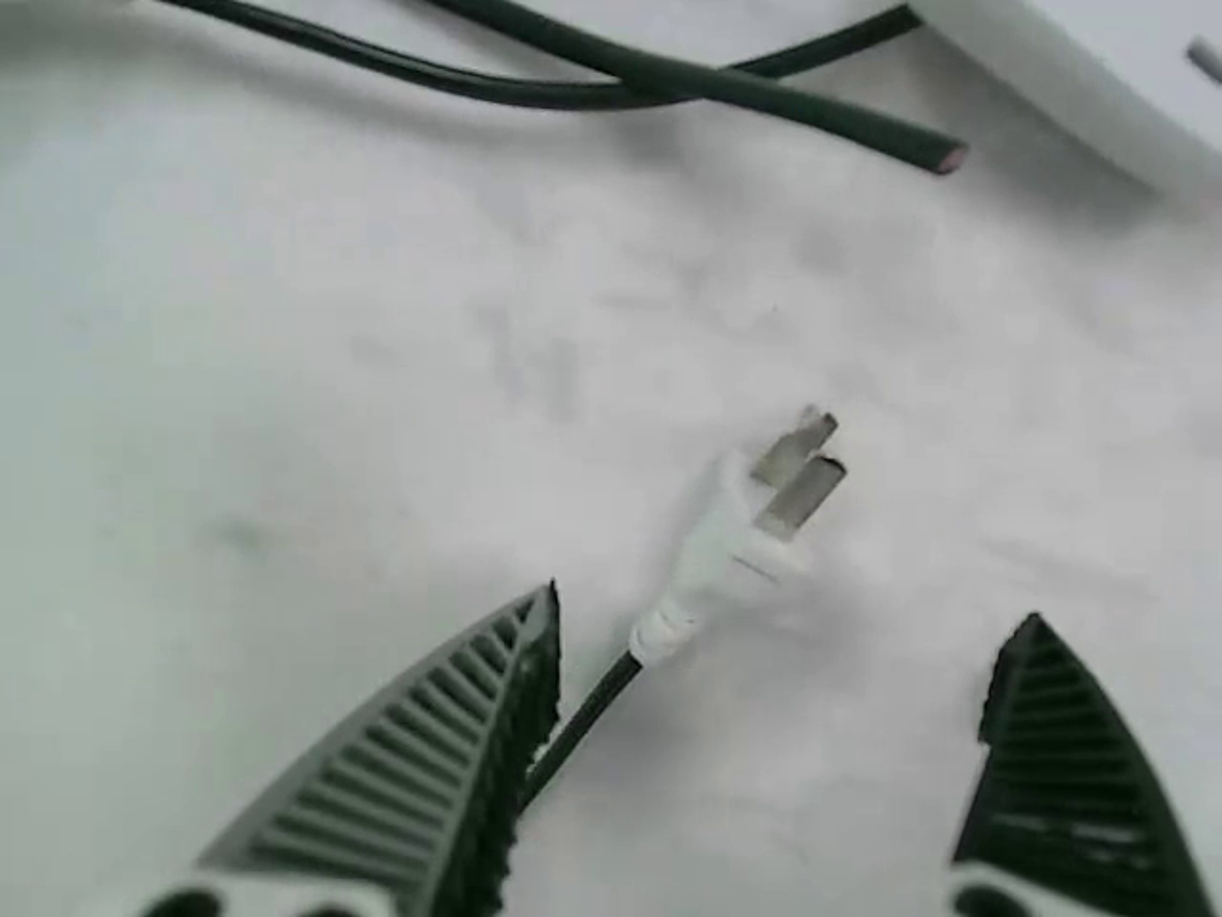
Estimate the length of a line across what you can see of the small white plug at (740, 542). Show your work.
True size: about 2.2 cm
Opposite edges: (697, 520), (803, 574)
Size in the image = sqrt((803 - 697)^2 + (574 - 520)^2) = 119 px
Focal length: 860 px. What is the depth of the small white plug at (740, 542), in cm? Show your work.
Depth = focal length * true size / size in the image = 860 * 2.2 / 119 = 15.9 cm
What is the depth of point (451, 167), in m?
0.143
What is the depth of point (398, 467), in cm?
16.7
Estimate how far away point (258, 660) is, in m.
0.194
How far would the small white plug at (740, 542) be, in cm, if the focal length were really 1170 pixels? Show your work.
Depth = focal length * true size / size in the image = 1170 * 2.2 / 119 = 21.6 cm
